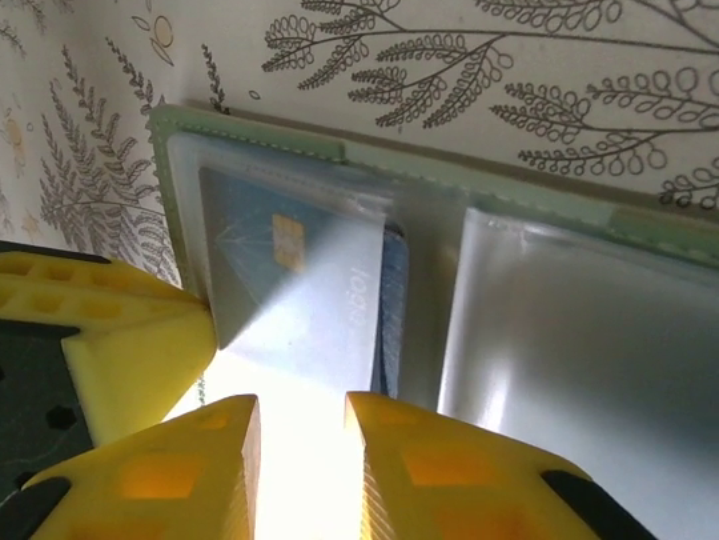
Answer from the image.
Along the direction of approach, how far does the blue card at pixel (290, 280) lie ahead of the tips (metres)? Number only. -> 0.026
